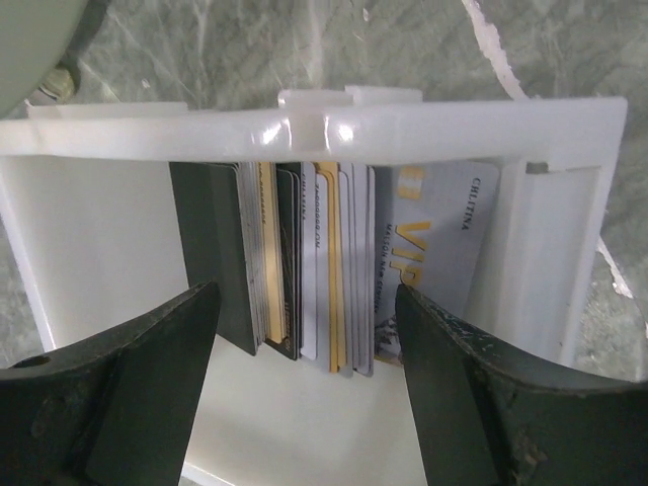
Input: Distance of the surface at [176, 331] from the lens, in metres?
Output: About 0.110 metres from the camera.
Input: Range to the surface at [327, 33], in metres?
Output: The camera is 0.144 metres from the surface at [327, 33].
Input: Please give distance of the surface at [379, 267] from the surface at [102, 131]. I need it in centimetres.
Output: Approximately 10.2 centimetres.
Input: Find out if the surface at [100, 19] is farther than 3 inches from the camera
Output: yes
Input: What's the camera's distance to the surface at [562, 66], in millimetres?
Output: The surface at [562, 66] sits about 116 millimetres away.
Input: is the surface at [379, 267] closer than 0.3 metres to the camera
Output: yes
